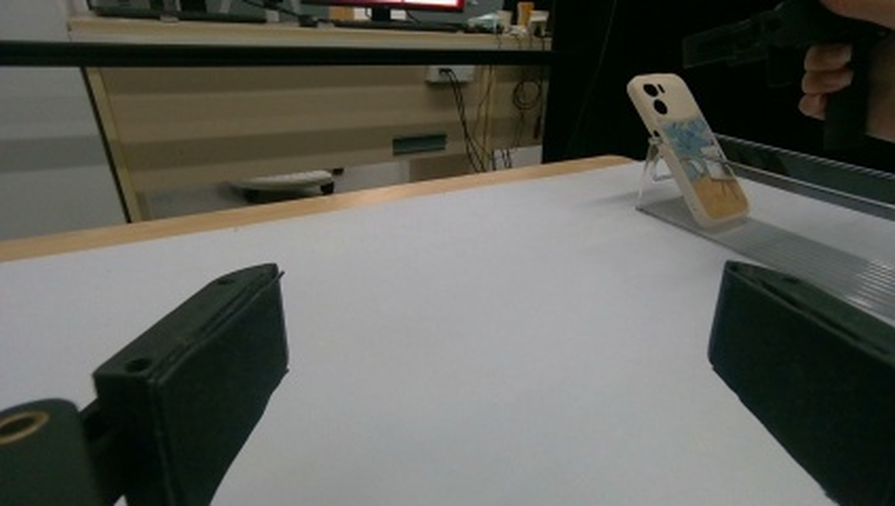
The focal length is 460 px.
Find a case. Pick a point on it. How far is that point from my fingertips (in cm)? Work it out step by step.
Where the fingertips would meet: pixel (487, 282), depth ≈ 11.4 cm
Case: pixel (684, 148), depth ≈ 44.1 cm
Forward = object depth - fingertip depth = 44.1 - 11.4 = 32.7 cm
Right of the fingertips ≈ 21.8 cm
Down from the fingertips ≈ -10.8 cm
Total distance = √(forward² + right² + down²) = √(32.7² + 21.8² + (-10.8)²) = 40.8 cm
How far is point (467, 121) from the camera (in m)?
1.691
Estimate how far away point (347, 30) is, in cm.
136.0
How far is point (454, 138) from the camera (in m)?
1.699
